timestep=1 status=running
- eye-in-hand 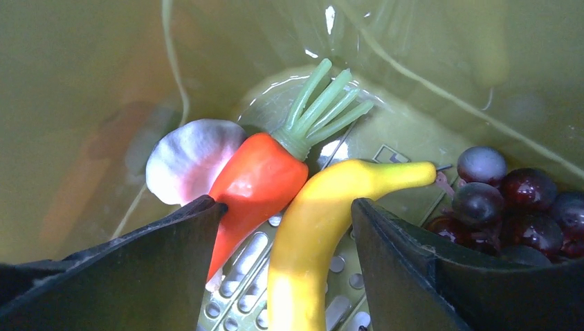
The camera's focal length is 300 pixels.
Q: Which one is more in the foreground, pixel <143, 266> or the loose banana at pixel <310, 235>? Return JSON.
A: {"estimate": "pixel <143, 266>"}
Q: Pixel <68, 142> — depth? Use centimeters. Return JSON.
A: {"estimate_cm": 11.4}
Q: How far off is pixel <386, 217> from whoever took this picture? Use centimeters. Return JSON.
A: {"estimate_cm": 10.9}
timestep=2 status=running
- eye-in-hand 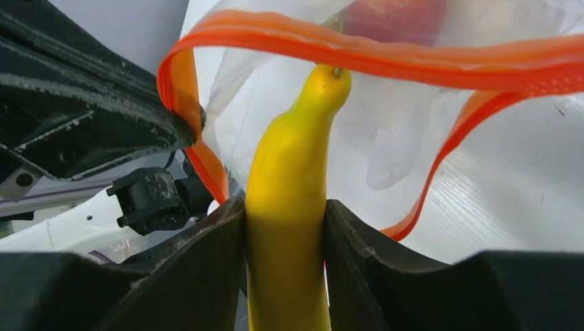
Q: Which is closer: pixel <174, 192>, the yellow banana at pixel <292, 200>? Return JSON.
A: {"estimate": "yellow banana at pixel <292, 200>"}
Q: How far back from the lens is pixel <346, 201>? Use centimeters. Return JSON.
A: {"estimate_cm": 33.8}
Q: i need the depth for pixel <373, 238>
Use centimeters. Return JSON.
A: {"estimate_cm": 9.0}
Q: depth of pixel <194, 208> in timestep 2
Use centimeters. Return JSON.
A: {"estimate_cm": 44.8}
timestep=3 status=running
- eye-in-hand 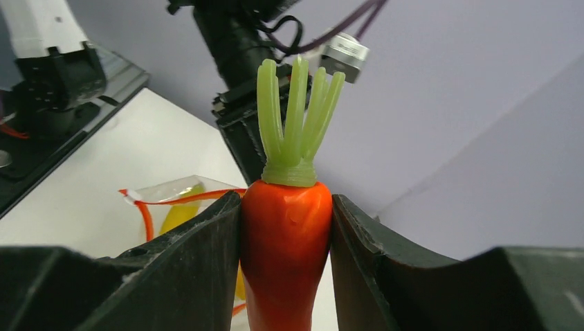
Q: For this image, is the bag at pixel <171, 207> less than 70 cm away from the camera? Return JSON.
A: {"estimate": true}
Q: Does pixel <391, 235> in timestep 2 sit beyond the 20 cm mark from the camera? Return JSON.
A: {"estimate": true}
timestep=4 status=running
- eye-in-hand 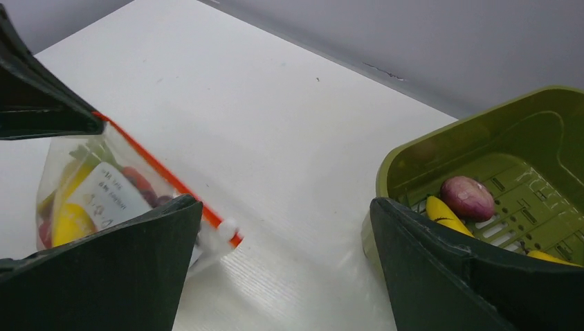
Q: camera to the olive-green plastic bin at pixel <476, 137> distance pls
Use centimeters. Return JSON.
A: {"estimate_cm": 43.0}
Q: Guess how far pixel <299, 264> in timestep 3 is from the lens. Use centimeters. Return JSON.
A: {"estimate_cm": 11.7}
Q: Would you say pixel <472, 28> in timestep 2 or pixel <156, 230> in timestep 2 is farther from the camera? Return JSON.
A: {"estimate": "pixel <156, 230> in timestep 2"}
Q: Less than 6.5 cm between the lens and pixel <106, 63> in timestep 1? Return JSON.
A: {"estimate": false}
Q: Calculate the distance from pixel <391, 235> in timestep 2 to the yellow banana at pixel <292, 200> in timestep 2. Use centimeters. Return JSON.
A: {"estimate_cm": 22.3}
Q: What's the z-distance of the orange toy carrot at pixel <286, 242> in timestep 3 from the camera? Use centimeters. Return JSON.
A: {"estimate_cm": 11.5}
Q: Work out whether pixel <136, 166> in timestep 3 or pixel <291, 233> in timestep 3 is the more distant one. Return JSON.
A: {"estimate": "pixel <136, 166> in timestep 3"}
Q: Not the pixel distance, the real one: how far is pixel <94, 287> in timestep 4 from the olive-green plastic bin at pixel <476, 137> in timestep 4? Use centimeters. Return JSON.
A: {"estimate_cm": 48.3}
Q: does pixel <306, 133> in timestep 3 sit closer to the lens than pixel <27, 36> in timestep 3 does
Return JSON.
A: {"estimate": true}
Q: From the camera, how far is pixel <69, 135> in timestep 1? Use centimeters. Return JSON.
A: {"estimate_cm": 11.3}
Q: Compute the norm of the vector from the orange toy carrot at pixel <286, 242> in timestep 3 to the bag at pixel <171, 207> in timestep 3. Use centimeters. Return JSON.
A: {"estimate_cm": 42.2}
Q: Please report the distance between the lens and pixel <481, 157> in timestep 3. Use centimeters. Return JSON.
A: {"estimate_cm": 71.6}
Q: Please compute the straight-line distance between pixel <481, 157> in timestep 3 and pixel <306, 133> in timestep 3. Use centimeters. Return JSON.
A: {"estimate_cm": 74.5}
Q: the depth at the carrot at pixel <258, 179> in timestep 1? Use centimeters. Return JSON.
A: {"estimate_cm": 15.0}
